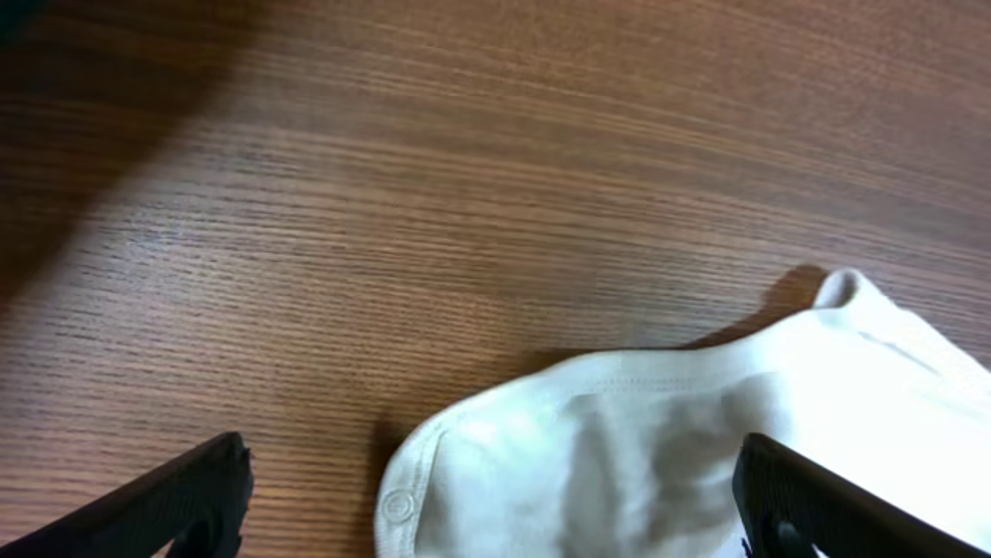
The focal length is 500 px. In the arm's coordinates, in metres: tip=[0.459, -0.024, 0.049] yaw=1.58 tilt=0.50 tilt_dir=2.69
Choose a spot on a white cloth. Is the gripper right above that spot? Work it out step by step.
White cloth: pixel (573, 465)
Going straight down, the gripper lands at: (446, 387)
Offset right in the image: about 0.042 m
Offset up in the image: about -0.027 m
Image right, in the arm's axes = (cos(yaw), sin(yaw)) = (cos(1.58), sin(1.58)) = (-0.009, 1.000)
Image up, in the arm's axes = (-sin(yaw), cos(yaw)) = (-1.000, -0.009)
Move = offset right * image right + offset up * image up = 0.042 * (-0.009, 1.000) + (-0.027) * (-1.000, -0.009) = (0.027, 0.042) m
Goal = tip + move = (0.459, -0.024) + (0.027, 0.042) = (0.486, 0.018) m
Distance to move = sqrt(0.027^2 + 0.042^2) = 0.050 m
Lined up (within 0.02 m)? 0.050 >= 0.02, so no
